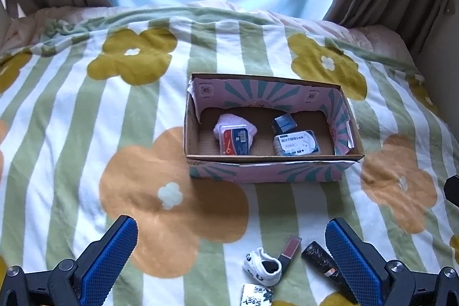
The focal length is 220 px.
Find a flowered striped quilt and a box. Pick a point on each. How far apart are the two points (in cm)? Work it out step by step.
Flowered striped quilt: pixel (67, 140), depth ≈ 39.3 cm
Box: pixel (319, 108), depth ≈ 49.5 cm
Offset across the image ≈ 57.2 cm
Depth offset = 49.5 − 39.3 = 10.2 cm
Total distance = √(offset across the image² + depth offset²) = √(57.2² + 10.2²) = 58.1 cm
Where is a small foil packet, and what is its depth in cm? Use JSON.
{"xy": [257, 297], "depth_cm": 29.2}
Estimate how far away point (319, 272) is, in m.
0.344
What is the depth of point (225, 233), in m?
0.373
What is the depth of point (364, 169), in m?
0.471
